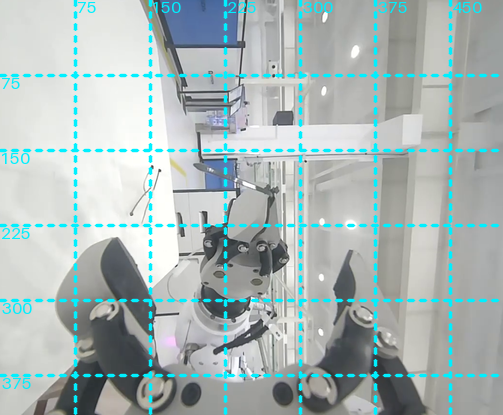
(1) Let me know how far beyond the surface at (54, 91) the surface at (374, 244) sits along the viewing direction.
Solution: about 10.4 feet
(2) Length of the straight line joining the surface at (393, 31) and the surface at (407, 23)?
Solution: about 0.6 feet
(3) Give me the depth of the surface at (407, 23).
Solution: about 10.8 feet
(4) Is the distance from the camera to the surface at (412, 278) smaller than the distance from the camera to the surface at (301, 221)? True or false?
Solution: true
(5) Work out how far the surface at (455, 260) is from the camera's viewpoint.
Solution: about 9.2 feet
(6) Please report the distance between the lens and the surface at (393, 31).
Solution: about 10.8 feet
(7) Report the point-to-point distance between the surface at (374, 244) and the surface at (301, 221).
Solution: about 4.8 feet
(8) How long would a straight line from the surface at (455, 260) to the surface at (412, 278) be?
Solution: about 1.6 feet
